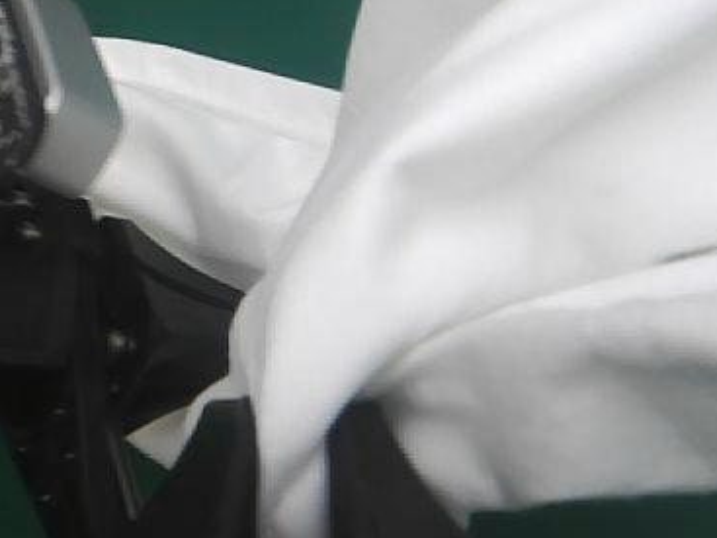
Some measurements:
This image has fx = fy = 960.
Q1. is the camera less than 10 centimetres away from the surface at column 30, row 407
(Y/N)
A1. N

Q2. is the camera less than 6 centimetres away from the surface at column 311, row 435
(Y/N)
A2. N

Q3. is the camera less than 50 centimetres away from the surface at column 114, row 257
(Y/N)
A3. Y

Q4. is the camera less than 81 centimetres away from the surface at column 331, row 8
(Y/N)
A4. Y

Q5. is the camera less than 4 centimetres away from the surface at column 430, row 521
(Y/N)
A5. N

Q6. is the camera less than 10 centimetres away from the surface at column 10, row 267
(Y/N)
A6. N

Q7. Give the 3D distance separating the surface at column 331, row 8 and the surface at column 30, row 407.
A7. 19.1 centimetres

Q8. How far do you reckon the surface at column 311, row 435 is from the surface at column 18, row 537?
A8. 32.8 centimetres

